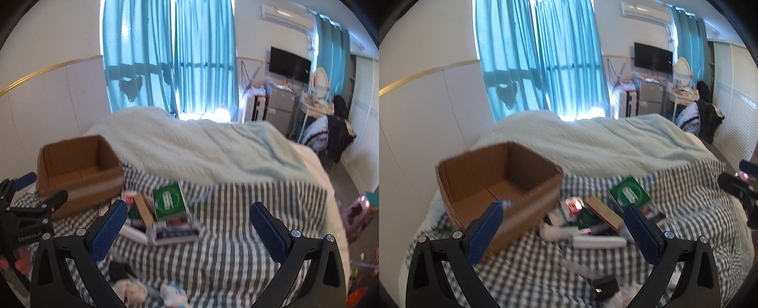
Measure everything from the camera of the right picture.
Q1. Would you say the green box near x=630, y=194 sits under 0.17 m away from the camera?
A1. no

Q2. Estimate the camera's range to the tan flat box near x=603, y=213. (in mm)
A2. 318 mm

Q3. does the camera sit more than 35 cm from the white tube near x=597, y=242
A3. no

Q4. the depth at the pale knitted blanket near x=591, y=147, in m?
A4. 0.628 m

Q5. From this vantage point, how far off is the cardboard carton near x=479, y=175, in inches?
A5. 15.5 in

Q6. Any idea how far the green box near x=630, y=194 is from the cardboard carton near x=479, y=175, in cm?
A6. 42.8 cm

